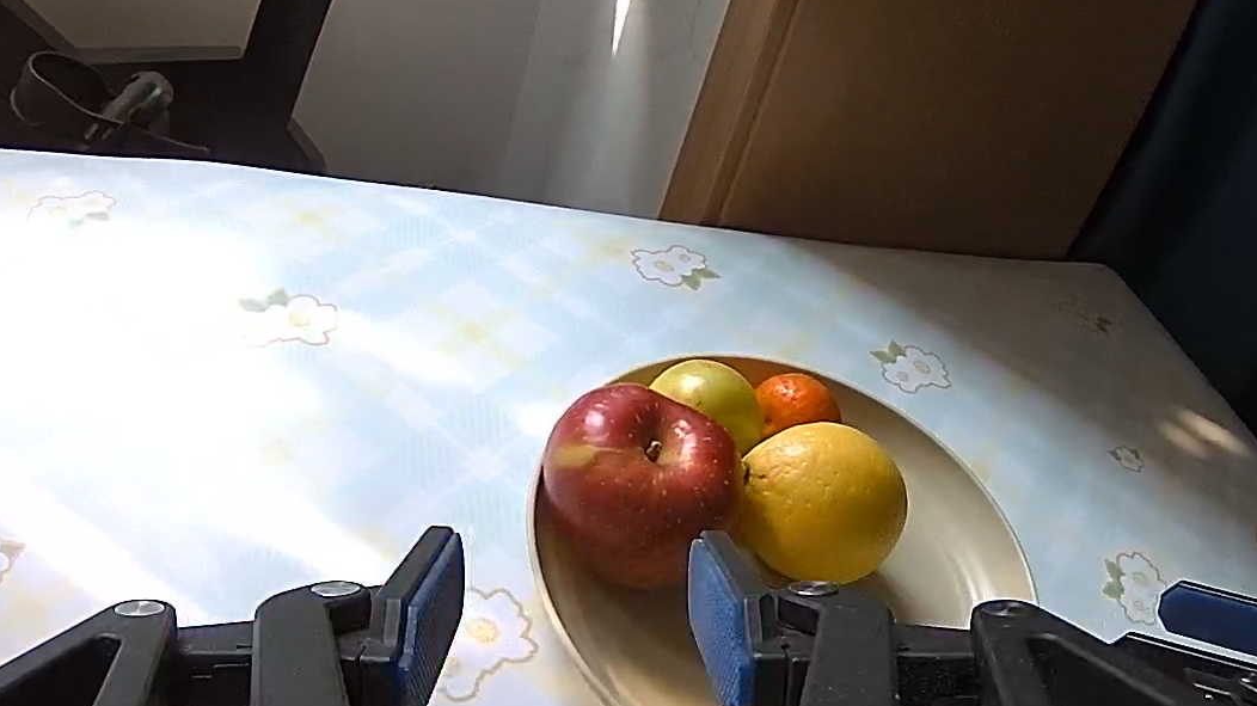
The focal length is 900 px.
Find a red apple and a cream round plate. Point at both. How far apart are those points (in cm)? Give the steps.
Red apple: at (639, 470), depth ≈ 27.0 cm
Cream round plate: at (958, 556), depth ≈ 33.6 cm
Difference in the image plane ≈ 14.6 cm
Depth difference = 33.6 - 27.0 = 6.6 cm
Distance = sqrt(difference in the image plane^2 + depth difference^2) = sqrt(14.6^2 + 6.6^2) = 16.0 cm
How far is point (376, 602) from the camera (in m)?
0.112
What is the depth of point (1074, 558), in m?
0.364
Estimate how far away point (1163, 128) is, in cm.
55.7
